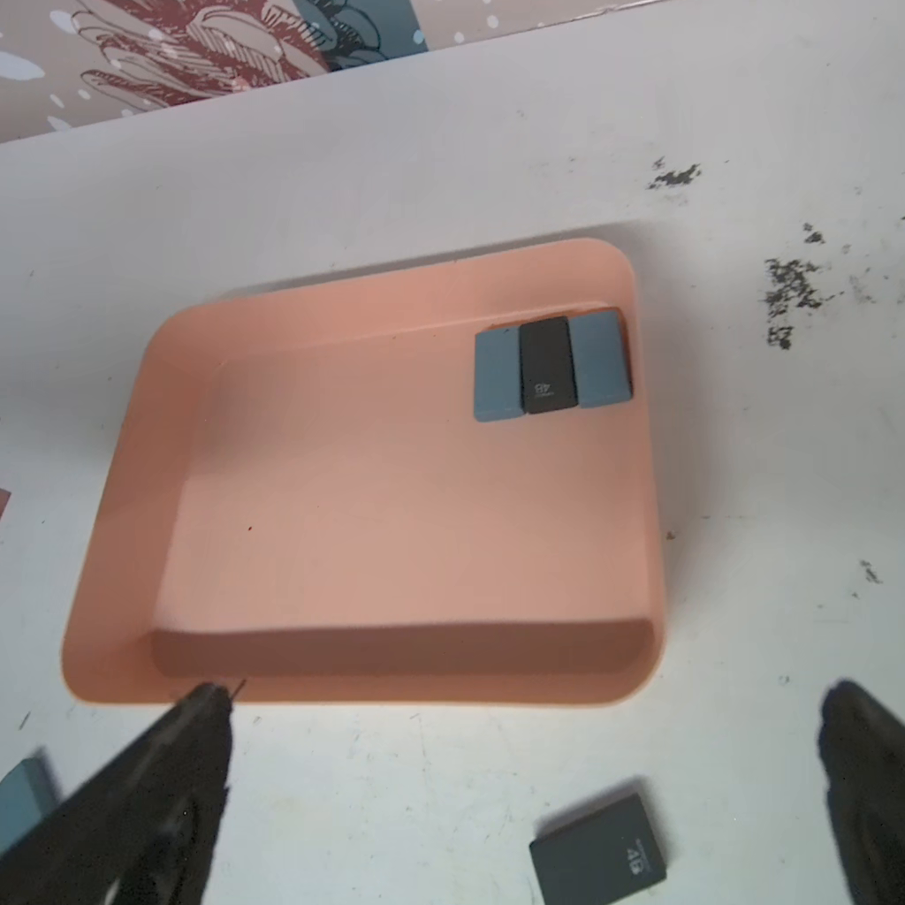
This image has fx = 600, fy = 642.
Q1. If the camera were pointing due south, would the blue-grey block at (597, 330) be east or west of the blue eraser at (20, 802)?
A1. West

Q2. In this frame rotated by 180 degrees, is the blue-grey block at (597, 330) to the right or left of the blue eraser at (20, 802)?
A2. Left

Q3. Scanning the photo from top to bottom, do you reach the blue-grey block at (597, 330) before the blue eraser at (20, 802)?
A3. Yes

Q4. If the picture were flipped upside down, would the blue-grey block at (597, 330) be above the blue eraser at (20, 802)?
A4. No

